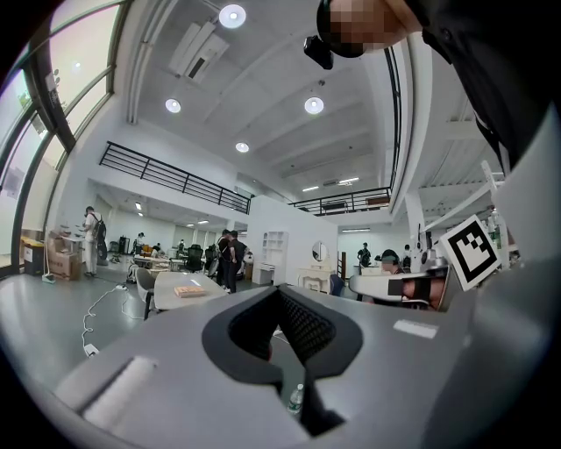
Out of the spot at (156, 267) and the spot at (259, 262), which is closer in? Answer: The spot at (156, 267).
So how far away from us is the spot at (293, 104) in this picture? Answer: Around 12.1 ft.
What's the range from the camera to the spot at (207, 290)? Answer: Around 3.7 ft.
Guess how far the spot at (227, 217) is from the lens. Answer: Around 16.8 ft.
